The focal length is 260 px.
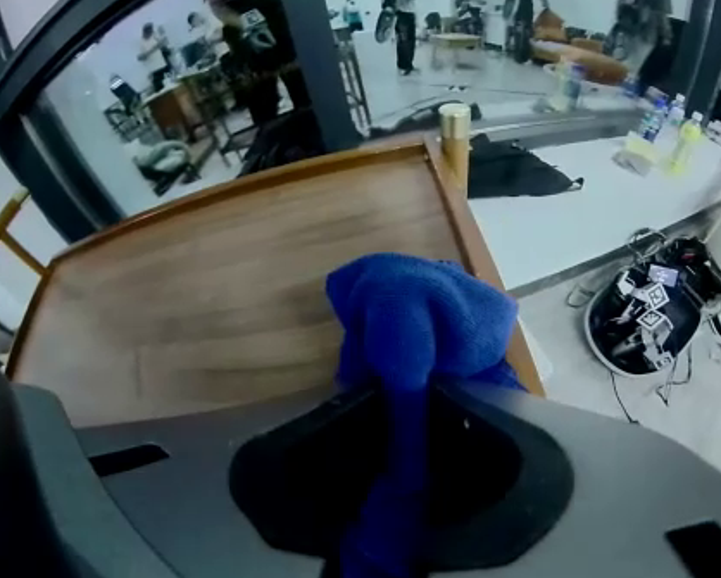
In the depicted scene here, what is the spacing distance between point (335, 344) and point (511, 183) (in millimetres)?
585

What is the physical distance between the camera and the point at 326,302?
0.16 m

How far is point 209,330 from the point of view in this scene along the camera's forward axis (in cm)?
17.2

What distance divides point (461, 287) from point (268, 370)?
0.11 meters

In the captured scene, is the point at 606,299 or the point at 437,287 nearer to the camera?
the point at 437,287

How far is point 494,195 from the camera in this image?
1.739ft

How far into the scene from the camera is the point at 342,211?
0.19 m

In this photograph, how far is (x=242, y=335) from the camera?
0.533 ft

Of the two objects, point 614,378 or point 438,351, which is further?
point 614,378

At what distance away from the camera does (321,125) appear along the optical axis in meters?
0.49

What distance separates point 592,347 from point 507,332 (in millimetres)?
782

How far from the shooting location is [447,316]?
98 mm

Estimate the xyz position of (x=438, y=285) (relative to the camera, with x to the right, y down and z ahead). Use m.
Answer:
(0.031, -0.001, 0.099)

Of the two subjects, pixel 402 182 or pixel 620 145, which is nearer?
pixel 402 182

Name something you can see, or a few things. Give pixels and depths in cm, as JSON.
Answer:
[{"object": "blue terry cloth", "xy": [421, 320], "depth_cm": 9.8}]

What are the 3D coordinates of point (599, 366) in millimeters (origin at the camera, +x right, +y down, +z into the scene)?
(676, 257, 565)

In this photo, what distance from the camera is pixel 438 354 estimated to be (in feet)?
0.33

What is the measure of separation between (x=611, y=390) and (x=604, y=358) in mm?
99
